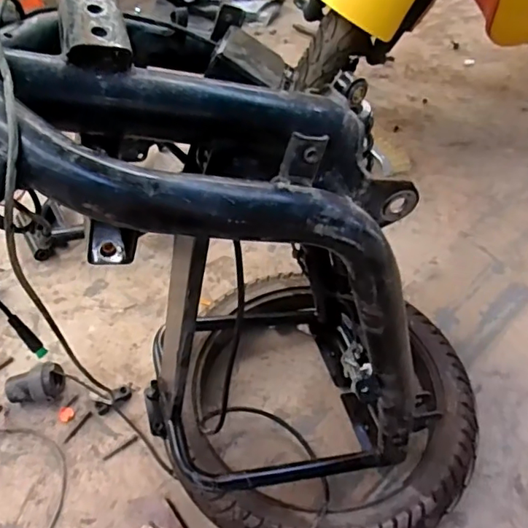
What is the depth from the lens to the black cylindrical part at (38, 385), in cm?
70.8
